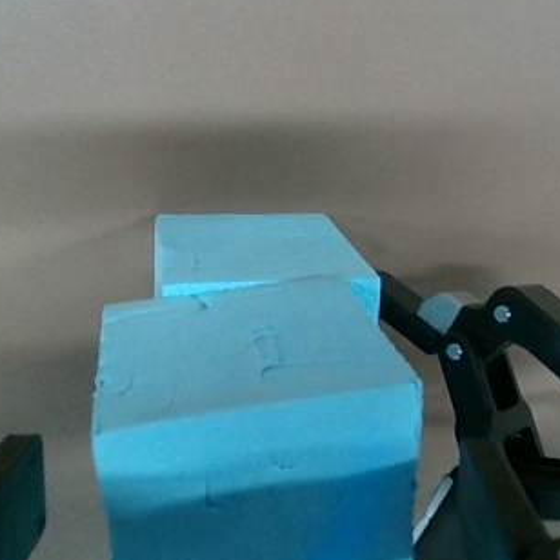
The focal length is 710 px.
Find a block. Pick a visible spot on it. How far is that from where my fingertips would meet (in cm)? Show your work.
Where the fingertips would meet: at (254, 454), depth ≈ 16.4 cm
Block: at (259, 426), depth ≈ 12.9 cm
Ahead = object depth - fingertip depth = 12.9 - 16.4 = -3.5 cm
Right of the fingertips ≈ 0.3 cm
Down from the fingertips ≈ -1.8 cm
Total distance = √(ahead² + right² + down²) = √((-3.5)² + 0.3² + (-1.8)²) = 3.9 cm
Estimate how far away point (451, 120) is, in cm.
25.4
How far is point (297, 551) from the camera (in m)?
0.14
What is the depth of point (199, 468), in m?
0.13
